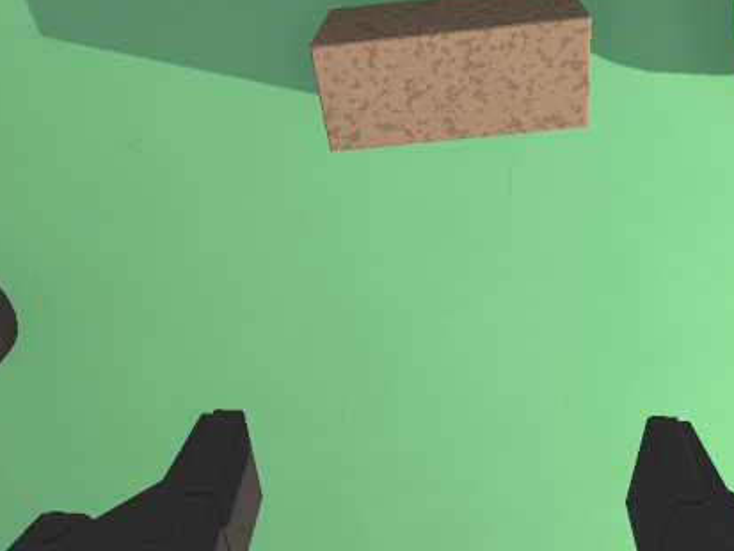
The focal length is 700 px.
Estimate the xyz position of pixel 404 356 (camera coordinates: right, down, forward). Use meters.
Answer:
(0.024, 0.051, 0.434)

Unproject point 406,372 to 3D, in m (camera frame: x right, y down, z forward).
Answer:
(0.025, 0.062, 0.441)

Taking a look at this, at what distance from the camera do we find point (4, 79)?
1.183ft

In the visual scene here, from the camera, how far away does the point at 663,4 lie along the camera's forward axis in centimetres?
30.9

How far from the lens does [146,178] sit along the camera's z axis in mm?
383

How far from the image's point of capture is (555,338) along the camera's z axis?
0.417 meters

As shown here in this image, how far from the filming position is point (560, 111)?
276 millimetres

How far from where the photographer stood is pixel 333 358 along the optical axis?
1.442 feet

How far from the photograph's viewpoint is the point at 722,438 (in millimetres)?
451

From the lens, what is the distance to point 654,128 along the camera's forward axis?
34.1 centimetres

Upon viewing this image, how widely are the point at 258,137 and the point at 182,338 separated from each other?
145 millimetres

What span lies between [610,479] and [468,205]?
244mm

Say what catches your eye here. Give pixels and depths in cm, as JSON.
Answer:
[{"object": "box", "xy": [454, 68], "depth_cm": 27.1}]
